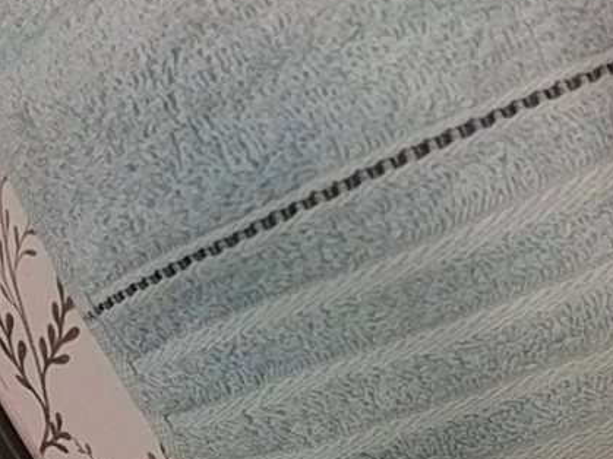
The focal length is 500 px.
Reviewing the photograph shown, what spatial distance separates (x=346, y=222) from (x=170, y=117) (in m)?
0.04

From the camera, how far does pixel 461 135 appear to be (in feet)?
0.23

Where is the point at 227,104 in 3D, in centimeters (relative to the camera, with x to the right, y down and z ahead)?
(-1.3, -2.0, 7.9)

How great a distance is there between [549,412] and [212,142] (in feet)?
0.24

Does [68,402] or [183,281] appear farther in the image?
[68,402]

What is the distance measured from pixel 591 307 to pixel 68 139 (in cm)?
9.9

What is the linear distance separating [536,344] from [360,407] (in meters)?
0.03

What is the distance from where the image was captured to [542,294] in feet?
0.24

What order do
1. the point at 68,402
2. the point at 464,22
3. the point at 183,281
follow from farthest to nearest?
the point at 68,402
the point at 183,281
the point at 464,22

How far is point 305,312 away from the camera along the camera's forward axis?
84mm

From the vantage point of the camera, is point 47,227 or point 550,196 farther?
point 47,227

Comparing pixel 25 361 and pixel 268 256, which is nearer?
pixel 268 256

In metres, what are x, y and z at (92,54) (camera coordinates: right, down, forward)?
(-0.040, -0.032, 0.083)

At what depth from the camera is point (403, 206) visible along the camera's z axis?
76 millimetres

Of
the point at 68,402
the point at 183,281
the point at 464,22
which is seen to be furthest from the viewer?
the point at 68,402

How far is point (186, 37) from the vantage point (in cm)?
7.8

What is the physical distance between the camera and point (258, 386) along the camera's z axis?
9.0 cm

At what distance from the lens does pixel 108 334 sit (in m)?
0.10

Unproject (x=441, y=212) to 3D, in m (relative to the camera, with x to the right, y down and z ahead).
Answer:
(0.021, -0.003, 0.075)

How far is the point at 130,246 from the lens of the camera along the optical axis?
0.296ft

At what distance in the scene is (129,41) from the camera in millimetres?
81

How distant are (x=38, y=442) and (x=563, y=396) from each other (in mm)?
131

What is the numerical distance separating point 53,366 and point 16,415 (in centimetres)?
3.7
